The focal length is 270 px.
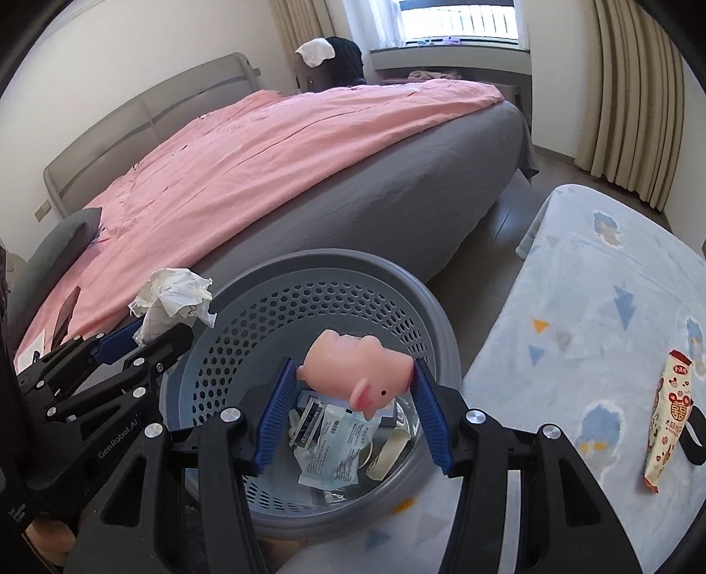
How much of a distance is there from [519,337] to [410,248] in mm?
303

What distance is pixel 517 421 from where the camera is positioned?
0.481ft

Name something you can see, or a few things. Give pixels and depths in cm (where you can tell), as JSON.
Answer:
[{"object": "basket", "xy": [309, 283], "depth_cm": 30.2}, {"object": "pink rubber pig toy", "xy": [353, 373], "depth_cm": 10.3}, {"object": "red-and-white snack packet", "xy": [669, 424]}, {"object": "light blue blanket", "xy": [596, 318]}]

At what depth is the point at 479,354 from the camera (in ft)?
0.618

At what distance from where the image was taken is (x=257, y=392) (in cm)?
8.9

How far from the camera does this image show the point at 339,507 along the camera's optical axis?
123 millimetres

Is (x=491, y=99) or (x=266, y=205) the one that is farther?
(x=491, y=99)

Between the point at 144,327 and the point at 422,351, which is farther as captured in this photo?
the point at 422,351

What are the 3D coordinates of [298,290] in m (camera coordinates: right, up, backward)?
(-0.064, 0.006, -0.309)

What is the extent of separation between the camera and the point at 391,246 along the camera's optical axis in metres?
0.423

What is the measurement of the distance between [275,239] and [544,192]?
54.75 inches

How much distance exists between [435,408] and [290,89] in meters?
2.939

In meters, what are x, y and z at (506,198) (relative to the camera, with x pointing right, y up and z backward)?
(0.733, 0.465, -1.096)

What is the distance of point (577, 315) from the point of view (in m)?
0.182

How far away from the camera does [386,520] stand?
0.124 meters

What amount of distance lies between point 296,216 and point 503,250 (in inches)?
33.54

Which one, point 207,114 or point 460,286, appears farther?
point 207,114

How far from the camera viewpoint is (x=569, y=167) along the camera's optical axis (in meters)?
1.197
